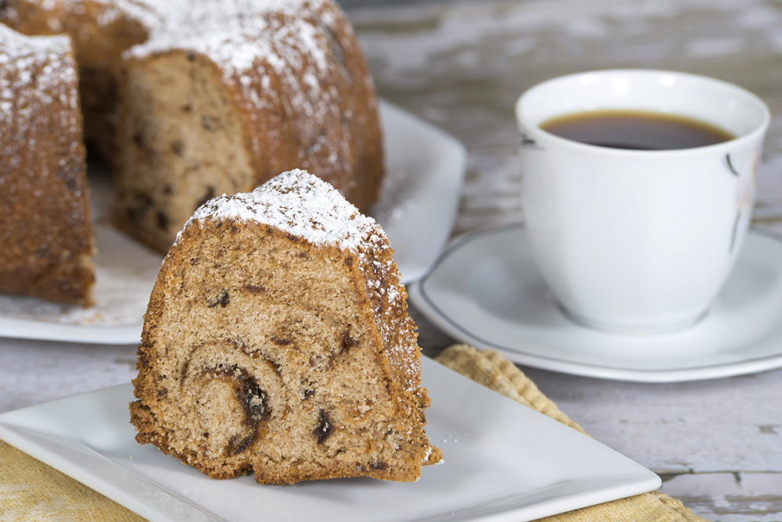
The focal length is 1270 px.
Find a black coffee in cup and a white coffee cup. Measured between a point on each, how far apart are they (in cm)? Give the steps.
Black coffee in cup: at (636, 130), depth ≈ 43.7 cm
White coffee cup: at (638, 198), depth ≈ 40.0 cm
Offset across the image ≈ 2.6 cm
Depth offset = 43.7 - 40.0 = 3.7 cm
Straight-line distance = sqrt(offset across the image^2 + depth offset^2) = sqrt(2.6^2 + 3.7^2) = 4.5 cm
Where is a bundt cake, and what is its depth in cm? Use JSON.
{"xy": [283, 344], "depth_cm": 34.3}
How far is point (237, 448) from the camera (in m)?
0.348
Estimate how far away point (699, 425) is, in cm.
39.0
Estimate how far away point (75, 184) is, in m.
0.460
